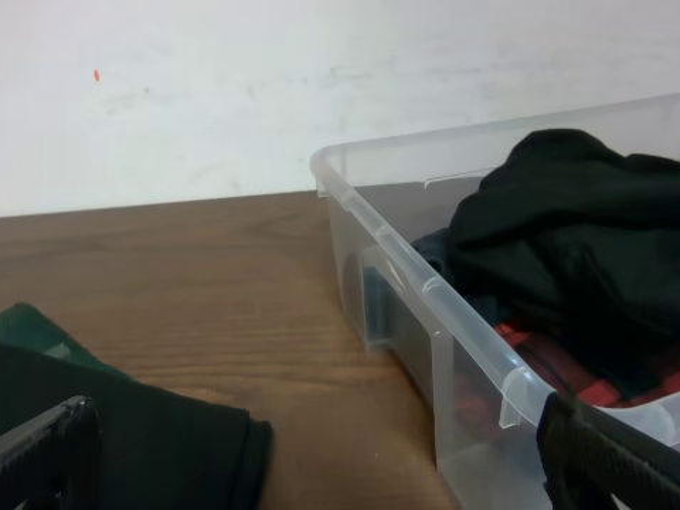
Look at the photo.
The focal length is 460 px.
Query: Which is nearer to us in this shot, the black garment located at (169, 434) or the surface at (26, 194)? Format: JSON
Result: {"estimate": "black garment located at (169, 434)"}
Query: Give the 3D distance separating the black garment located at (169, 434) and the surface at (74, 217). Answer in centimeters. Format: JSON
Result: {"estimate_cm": 44.7}
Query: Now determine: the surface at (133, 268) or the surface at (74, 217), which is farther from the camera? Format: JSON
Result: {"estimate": "surface at (74, 217)"}
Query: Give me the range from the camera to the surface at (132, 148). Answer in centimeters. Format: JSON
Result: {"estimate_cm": 55.9}
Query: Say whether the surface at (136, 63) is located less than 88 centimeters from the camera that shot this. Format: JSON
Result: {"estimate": true}
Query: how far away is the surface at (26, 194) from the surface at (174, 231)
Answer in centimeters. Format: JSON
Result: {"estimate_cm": 22.4}
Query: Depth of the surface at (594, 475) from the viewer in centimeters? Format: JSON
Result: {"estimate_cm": 8.0}
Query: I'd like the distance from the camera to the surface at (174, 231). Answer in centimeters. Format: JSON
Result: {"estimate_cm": 53.5}
